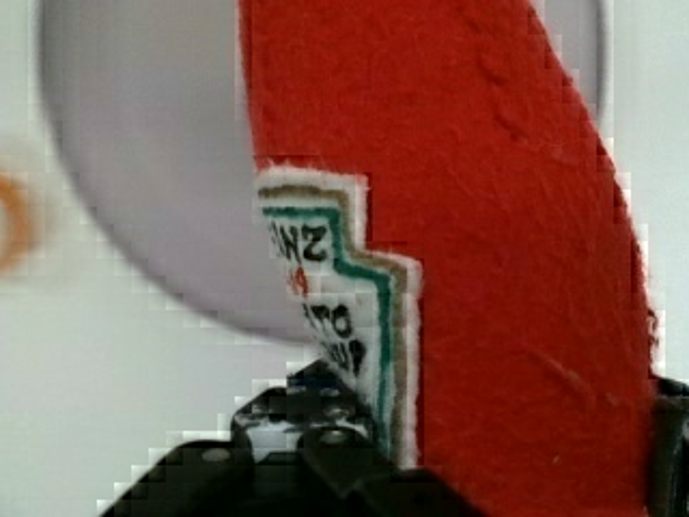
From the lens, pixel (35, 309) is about 31.2 centimeters away.
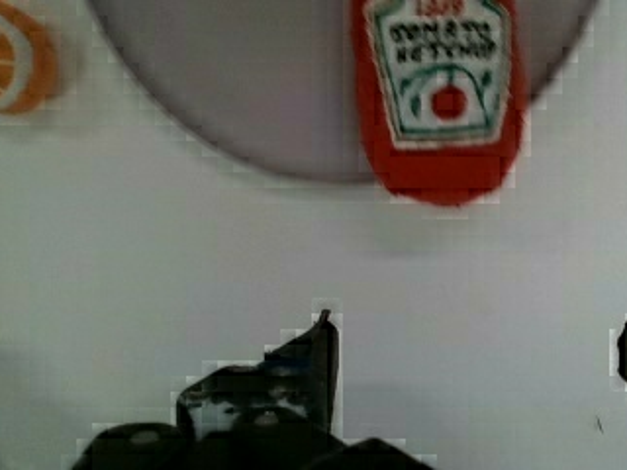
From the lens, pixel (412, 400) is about 28.4 centimeters away.
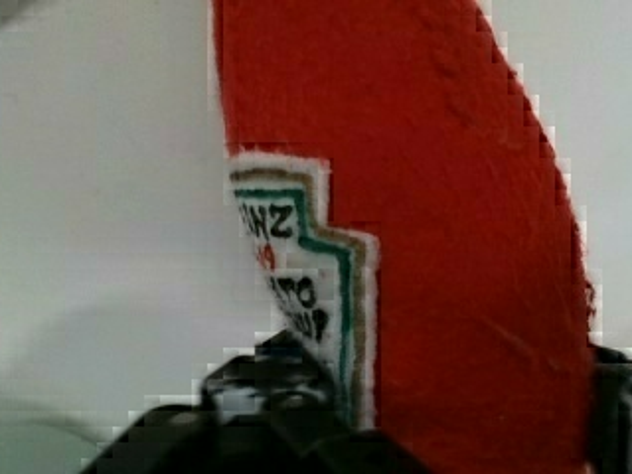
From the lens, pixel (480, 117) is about 12.3 centimeters away.
